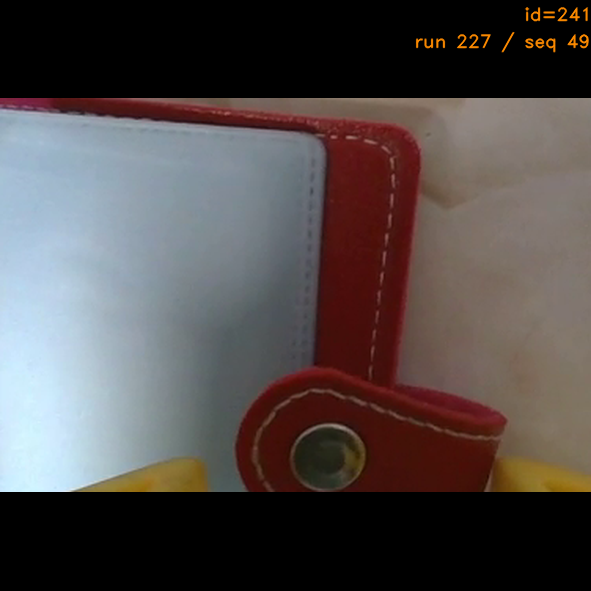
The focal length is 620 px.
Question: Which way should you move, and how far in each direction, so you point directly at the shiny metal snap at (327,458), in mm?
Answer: Left by 3 mm and up by 9 mm

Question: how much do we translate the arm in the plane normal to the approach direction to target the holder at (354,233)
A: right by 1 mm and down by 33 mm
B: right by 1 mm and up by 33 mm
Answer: B

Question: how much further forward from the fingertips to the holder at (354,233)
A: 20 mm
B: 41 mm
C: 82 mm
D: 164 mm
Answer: A

